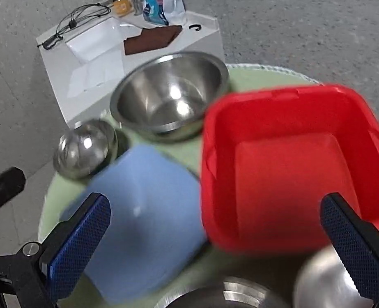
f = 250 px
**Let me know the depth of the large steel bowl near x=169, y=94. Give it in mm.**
486

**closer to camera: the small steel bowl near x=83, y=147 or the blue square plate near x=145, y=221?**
blue square plate

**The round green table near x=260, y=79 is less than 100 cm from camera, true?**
Yes.

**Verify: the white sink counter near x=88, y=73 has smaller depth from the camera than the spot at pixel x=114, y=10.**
Yes.

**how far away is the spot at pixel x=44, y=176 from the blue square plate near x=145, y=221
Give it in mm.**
1778

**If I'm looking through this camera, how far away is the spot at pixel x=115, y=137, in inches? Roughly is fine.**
15

